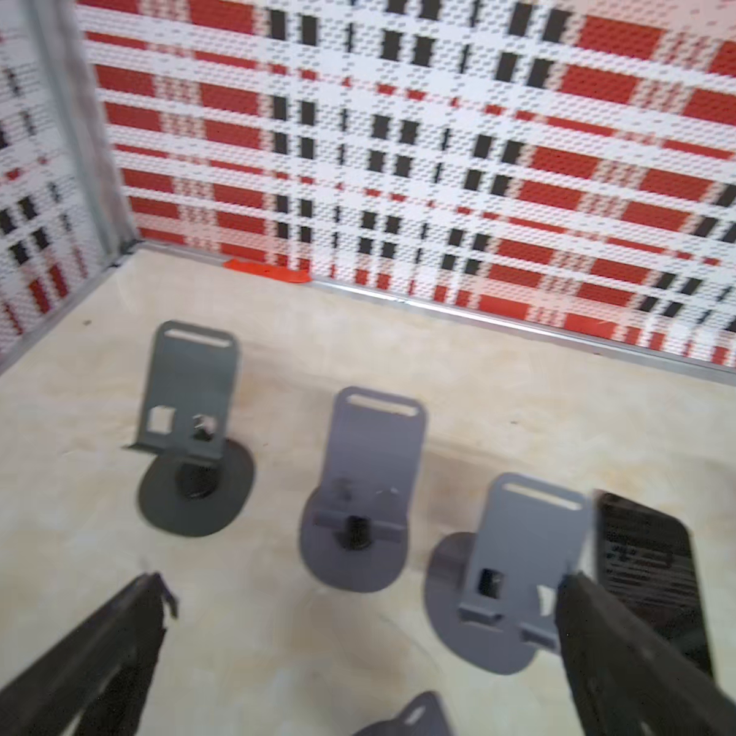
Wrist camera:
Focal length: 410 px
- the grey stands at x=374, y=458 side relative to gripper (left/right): right
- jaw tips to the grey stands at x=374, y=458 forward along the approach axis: 143 millimetres
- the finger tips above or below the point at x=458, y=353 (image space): below
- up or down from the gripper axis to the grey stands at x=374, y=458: down
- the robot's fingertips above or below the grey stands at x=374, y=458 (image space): below
